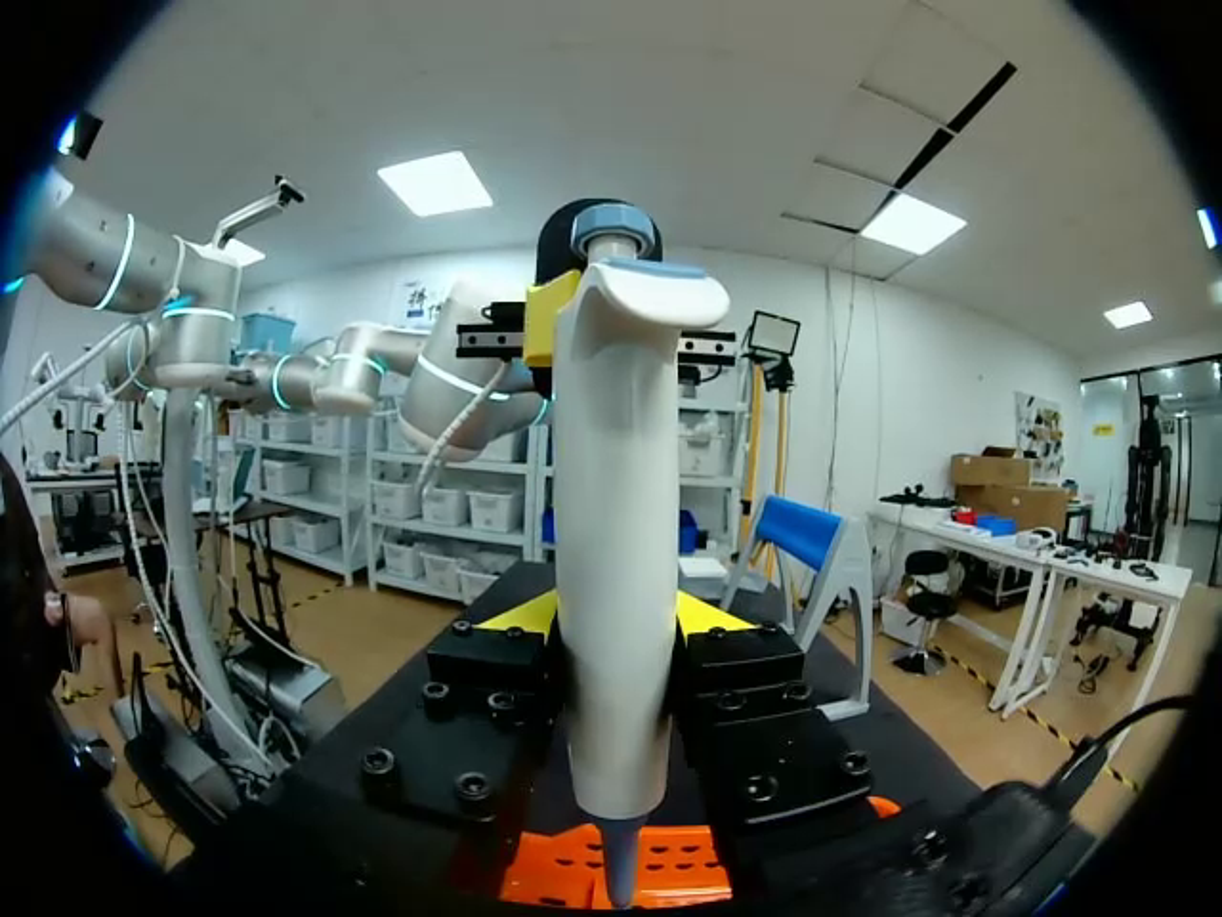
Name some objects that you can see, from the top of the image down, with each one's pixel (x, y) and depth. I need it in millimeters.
1. white storage bin: [287, 428]; 2397 mm
2. white storage bin: [329, 432]; 2259 mm
3. white storage bin: [510, 447]; 2295 mm
4. white storage bin: [279, 478]; 2309 mm
5. white storage bin: [392, 501]; 2248 mm
6. white storage bin: [442, 505]; 2267 mm
7. white storage bin: [501, 511]; 2259 mm
8. white metal shelf: [421, 526]; 2234 mm
9. white storage bin: [317, 535]; 2410 mm
10. blue folding chair: [837, 549]; 377 mm
11. white storage bin: [405, 560]; 2304 mm
12. white storage bin: [440, 570]; 2239 mm
13. white storage bin: [472, 583]; 2106 mm
14. black stool: [930, 606]; 1512 mm
15. white storage bin: [898, 621]; 1836 mm

